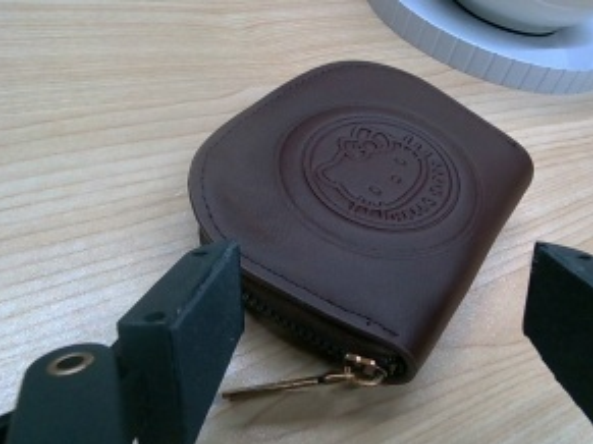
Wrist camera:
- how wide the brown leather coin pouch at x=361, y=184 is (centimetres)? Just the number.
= 8.7
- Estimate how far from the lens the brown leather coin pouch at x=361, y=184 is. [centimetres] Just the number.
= 13.2
